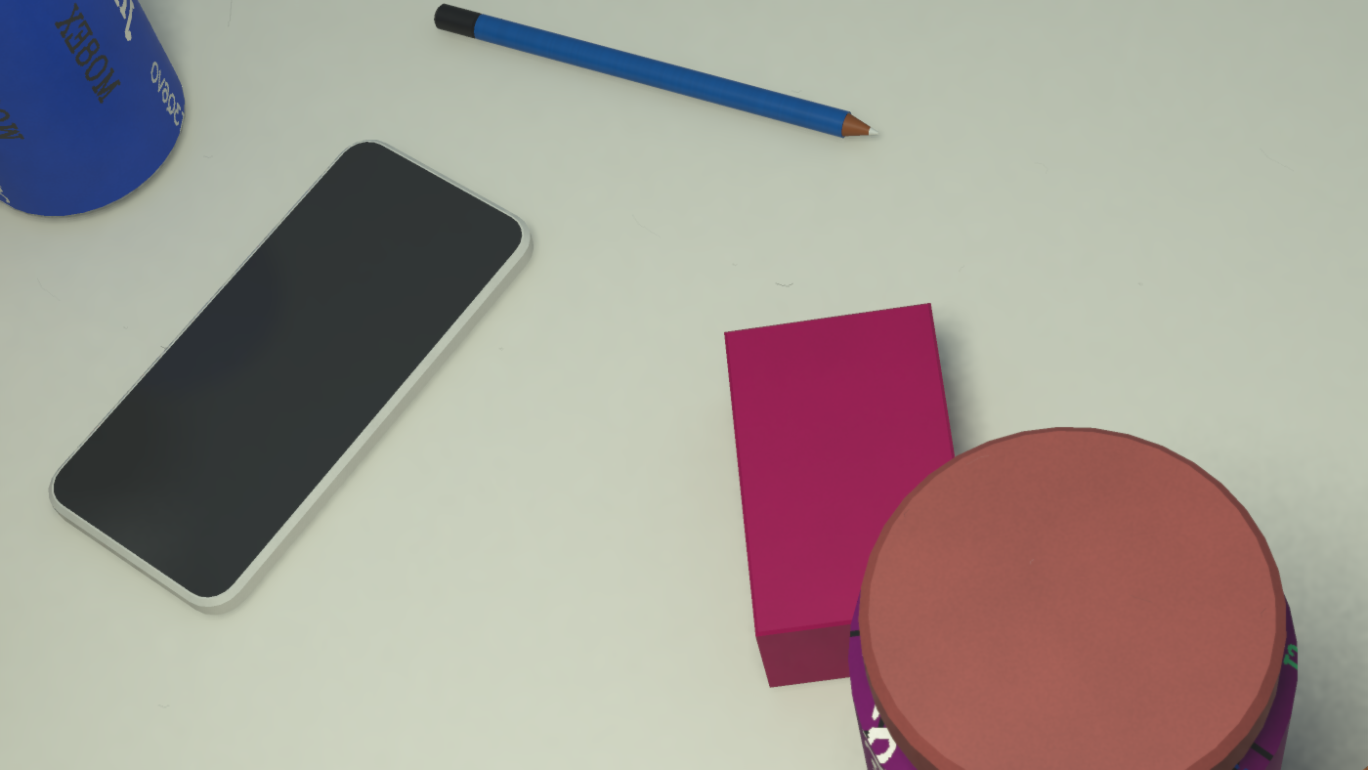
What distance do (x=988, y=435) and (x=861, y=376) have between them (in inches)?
1.79

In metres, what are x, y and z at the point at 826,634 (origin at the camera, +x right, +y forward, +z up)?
(0.034, 0.591, -0.060)

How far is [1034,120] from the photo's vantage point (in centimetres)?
69.2

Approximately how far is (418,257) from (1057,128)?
0.603 ft

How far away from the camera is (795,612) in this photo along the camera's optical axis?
1.936 feet

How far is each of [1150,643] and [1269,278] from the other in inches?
9.29

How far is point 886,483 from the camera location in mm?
604

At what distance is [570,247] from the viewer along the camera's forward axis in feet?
2.27

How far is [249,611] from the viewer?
0.65 meters

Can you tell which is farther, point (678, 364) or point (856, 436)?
point (678, 364)

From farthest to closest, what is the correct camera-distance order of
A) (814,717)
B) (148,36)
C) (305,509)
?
(148,36) → (305,509) → (814,717)

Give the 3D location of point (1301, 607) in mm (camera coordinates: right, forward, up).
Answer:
(154, 608, -55)

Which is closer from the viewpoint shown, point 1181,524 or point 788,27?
point 1181,524

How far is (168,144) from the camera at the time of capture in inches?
28.41

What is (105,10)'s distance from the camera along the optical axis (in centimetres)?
67.2

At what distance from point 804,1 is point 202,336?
202mm

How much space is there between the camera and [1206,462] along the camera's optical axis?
63.1 cm
